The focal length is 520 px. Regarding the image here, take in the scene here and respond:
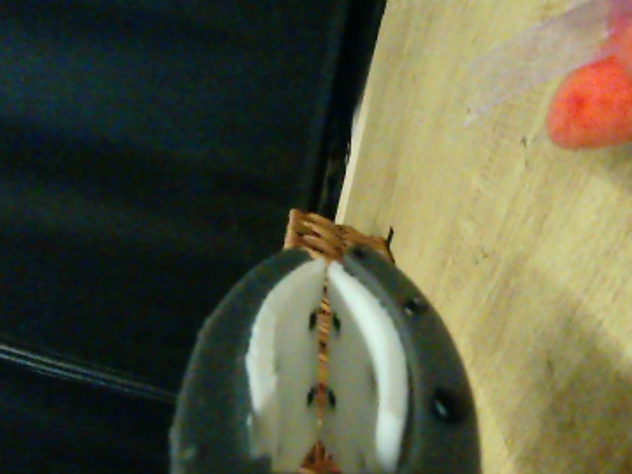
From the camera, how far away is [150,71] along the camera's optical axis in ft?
2.46

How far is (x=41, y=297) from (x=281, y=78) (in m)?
0.49

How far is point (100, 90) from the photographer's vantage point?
744 millimetres

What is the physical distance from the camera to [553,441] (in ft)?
0.45

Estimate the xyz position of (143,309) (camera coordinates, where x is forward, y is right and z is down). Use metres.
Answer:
(0.818, -0.280, 0.114)

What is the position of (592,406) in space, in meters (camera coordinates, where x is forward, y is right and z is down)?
(0.126, 0.063, 0.039)

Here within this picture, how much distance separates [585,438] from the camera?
0.13 meters

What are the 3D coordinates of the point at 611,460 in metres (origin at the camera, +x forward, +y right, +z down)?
(0.116, 0.063, 0.048)

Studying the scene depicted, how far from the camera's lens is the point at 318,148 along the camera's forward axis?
819 millimetres

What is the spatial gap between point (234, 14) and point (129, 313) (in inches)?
18.62

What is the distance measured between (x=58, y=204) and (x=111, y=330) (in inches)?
8.19

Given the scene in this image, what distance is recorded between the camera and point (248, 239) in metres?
0.83

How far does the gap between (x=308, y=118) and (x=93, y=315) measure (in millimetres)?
446

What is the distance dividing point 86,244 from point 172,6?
0.37 metres

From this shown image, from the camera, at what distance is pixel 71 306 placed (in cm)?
79.6

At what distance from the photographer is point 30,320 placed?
2.585ft

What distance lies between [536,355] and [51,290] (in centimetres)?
79.1

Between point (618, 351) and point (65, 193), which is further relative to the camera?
point (65, 193)

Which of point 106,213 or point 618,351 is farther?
point 106,213

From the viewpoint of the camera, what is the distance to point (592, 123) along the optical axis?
0.11 m
